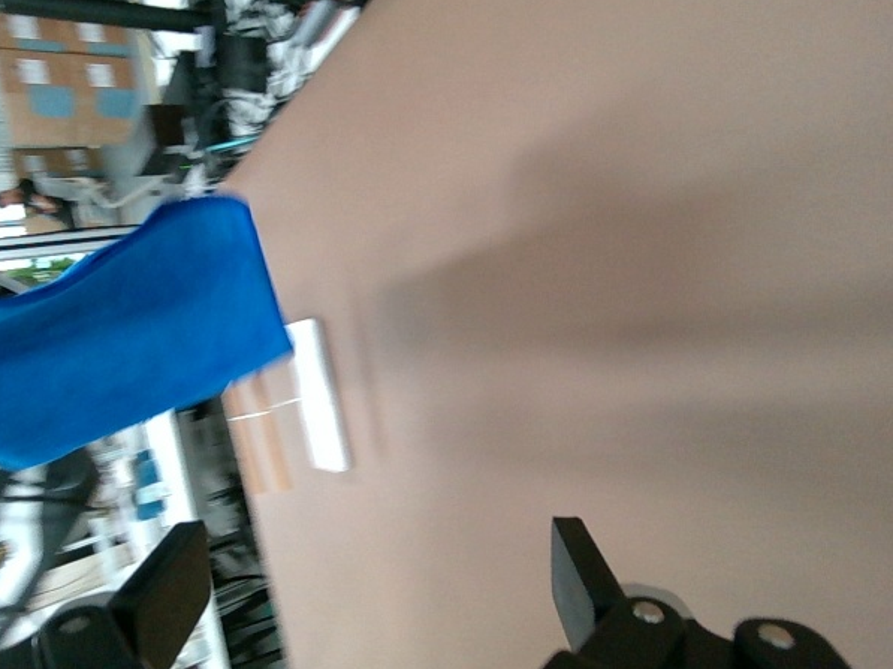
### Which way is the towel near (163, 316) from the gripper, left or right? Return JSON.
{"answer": "left"}

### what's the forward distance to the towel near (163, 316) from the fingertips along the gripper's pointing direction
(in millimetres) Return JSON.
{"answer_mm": 205}

